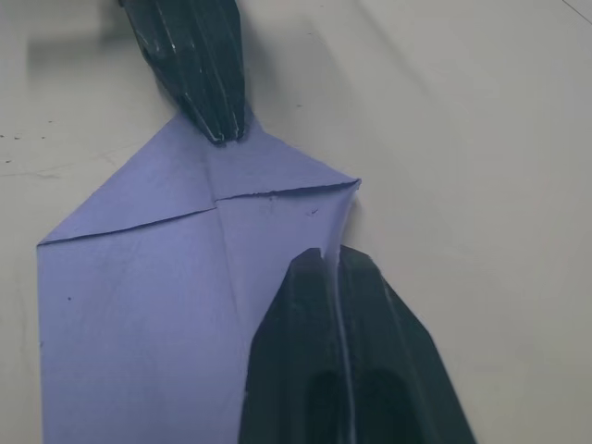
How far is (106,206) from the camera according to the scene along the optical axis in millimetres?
107

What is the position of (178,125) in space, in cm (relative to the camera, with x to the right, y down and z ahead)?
(-4.1, -3.3, 12.6)

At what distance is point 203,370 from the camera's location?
0.282 ft

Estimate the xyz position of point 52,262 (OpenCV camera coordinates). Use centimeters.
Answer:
(-6.6, 1.2, 9.7)

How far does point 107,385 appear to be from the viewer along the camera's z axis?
0.082 meters

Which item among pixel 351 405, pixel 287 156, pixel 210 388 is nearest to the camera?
pixel 351 405

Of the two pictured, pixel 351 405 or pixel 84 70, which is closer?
pixel 351 405

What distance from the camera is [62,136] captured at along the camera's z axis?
124 mm

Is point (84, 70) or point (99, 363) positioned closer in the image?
point (99, 363)

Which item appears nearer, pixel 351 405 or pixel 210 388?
pixel 351 405

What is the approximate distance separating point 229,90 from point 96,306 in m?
0.076

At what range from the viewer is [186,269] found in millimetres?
97

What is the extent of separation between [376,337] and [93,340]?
67 millimetres

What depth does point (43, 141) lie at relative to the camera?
123mm

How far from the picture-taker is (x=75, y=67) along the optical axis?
0.141m

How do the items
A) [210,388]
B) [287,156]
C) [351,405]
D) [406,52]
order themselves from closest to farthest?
[351,405], [210,388], [287,156], [406,52]

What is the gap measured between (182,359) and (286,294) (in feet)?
0.110

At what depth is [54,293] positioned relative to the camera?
0.092 m

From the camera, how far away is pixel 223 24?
0.383 ft

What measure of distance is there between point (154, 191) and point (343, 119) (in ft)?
0.254

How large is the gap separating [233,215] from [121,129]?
0.057m

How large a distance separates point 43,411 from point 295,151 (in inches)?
3.84

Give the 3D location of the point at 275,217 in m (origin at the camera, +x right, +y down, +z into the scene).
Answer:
(-0.006, 0.000, 0.108)
